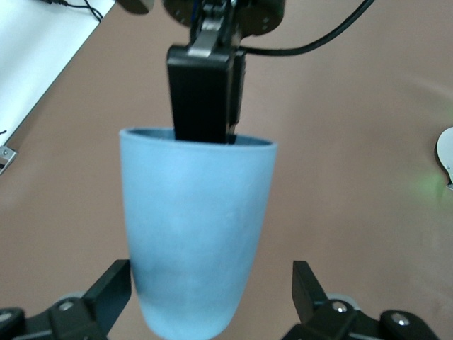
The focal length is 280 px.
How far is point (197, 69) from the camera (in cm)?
15.9
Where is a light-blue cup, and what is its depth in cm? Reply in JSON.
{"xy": [195, 196], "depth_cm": 12.0}
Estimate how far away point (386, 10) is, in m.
0.78
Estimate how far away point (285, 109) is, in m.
0.69
